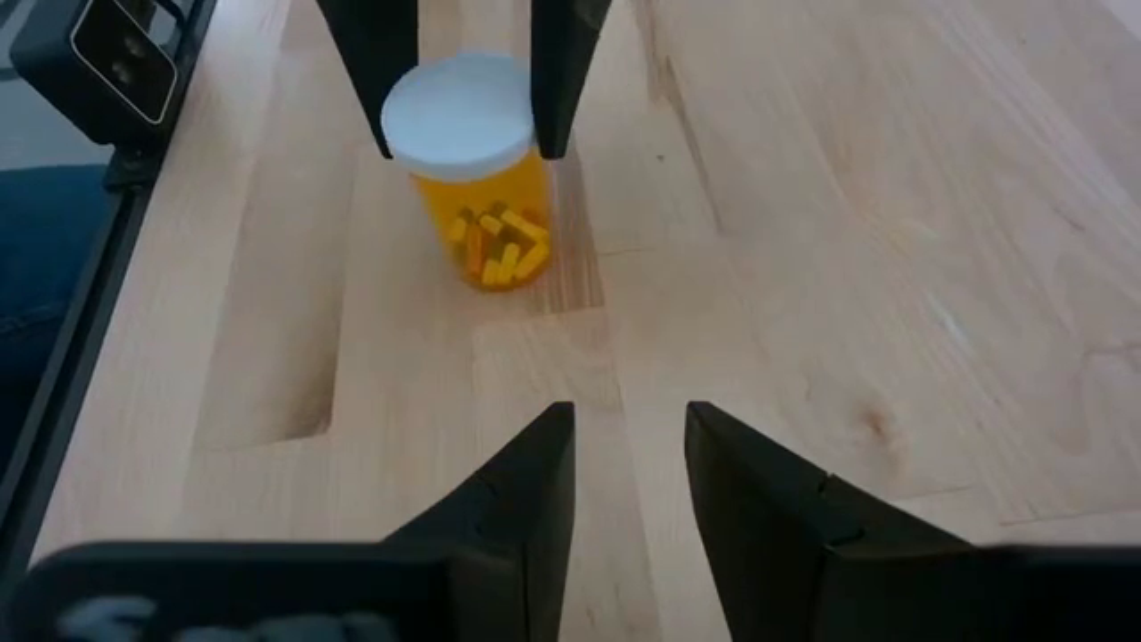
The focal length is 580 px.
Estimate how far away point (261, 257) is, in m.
0.22
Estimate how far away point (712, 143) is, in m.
0.23
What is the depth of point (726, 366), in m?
0.18
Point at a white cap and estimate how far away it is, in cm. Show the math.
Pixel: (457, 122)
Opposite edges: (383, 126), (530, 110)
Size in pixels = sqrt((530 - 383)^2 + (126 - 110)^2) = 148 px
Actual size ≈ 4.1 cm
Depth = focal length * actual size / size in pixels = 580 * 4.1 / 148 = 16.1 cm
